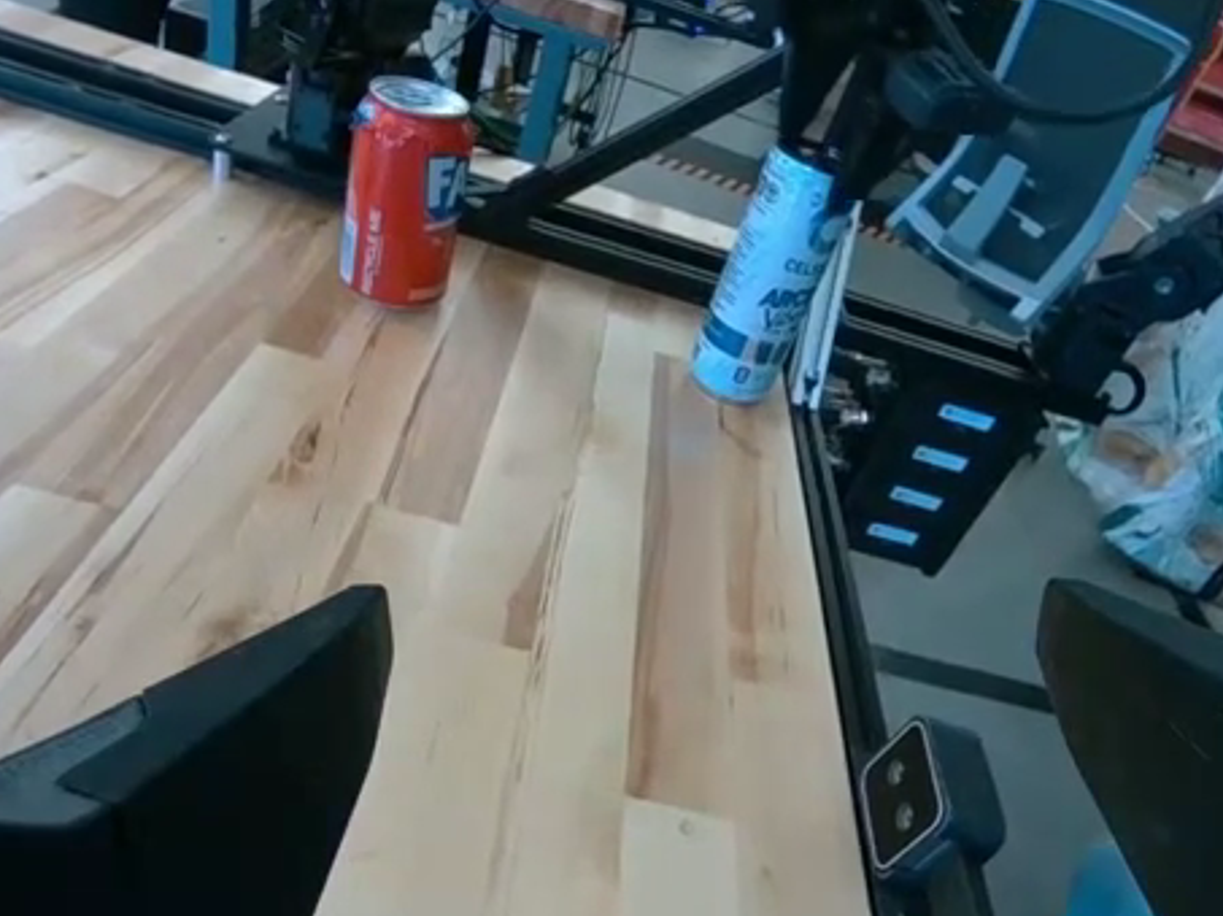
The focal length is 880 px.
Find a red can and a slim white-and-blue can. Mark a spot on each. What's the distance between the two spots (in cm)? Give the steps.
Red can: at (409, 190), depth ≈ 49.0 cm
Slim white-and-blue can: at (768, 268), depth ≈ 51.9 cm
Difference across the image ≈ 20.9 cm
Depth difference = 51.9 − 49.0 = 2.9 cm
Total distance = √(difference across the image² + depth difference²) = √(20.9² + 2.9²) = 21.1 cm
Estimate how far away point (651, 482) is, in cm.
48.4
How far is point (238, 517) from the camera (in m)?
0.377
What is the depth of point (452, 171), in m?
0.495
